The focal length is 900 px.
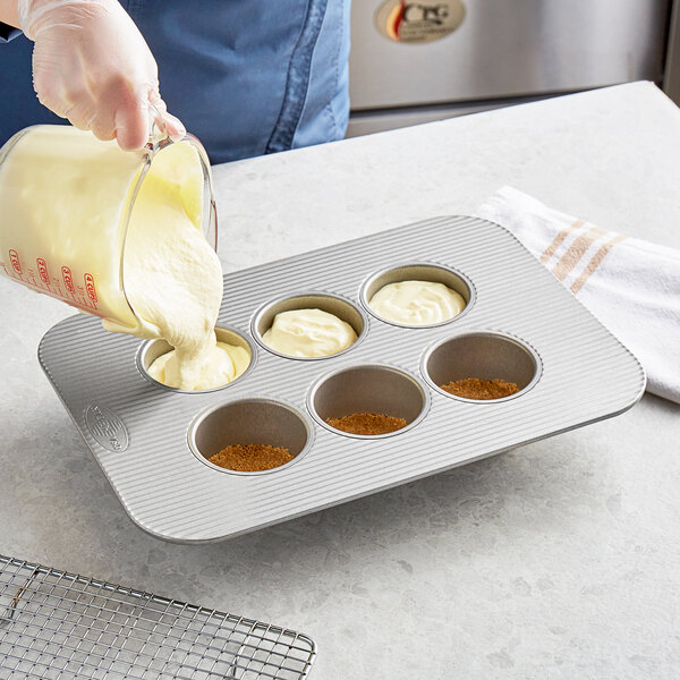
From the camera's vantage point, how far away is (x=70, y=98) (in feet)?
2.83

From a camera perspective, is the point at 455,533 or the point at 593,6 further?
the point at 593,6

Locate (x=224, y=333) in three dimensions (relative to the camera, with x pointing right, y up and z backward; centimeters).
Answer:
(-14, 1, -110)

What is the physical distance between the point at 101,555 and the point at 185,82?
0.85 metres

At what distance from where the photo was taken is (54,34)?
0.89 metres

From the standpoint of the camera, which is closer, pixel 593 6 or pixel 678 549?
pixel 678 549

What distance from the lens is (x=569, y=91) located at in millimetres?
2574

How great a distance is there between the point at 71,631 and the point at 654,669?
52 cm

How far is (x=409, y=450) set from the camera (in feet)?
2.97

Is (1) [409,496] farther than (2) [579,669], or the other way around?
(1) [409,496]

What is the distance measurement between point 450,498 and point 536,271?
332mm

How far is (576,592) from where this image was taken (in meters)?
0.86

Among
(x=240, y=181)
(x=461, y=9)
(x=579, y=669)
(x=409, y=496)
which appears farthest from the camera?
(x=461, y=9)

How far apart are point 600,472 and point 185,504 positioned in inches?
17.7

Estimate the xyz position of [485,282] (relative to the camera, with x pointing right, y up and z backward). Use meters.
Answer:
(0.18, 0.07, -1.13)

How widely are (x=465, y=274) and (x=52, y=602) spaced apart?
620mm

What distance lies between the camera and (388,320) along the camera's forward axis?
1.10 m

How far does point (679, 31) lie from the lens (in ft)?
8.04

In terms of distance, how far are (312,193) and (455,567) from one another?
2.52 ft

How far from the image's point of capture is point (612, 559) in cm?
89

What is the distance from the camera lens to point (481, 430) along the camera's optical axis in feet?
3.03

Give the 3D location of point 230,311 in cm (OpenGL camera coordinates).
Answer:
(-14, 4, -112)

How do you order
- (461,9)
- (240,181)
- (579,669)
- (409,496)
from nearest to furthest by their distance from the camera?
(579,669)
(409,496)
(240,181)
(461,9)
